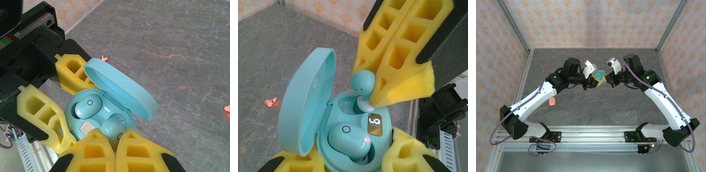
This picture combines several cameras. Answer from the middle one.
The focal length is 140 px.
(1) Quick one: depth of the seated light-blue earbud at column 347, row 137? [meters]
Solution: 0.066
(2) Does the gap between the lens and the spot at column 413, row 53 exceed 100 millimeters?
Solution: nope
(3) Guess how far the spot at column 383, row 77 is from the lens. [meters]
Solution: 0.074
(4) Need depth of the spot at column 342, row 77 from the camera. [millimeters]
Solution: 489
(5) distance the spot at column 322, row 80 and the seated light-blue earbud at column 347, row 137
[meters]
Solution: 0.043
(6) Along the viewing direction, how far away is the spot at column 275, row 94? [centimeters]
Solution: 39.8
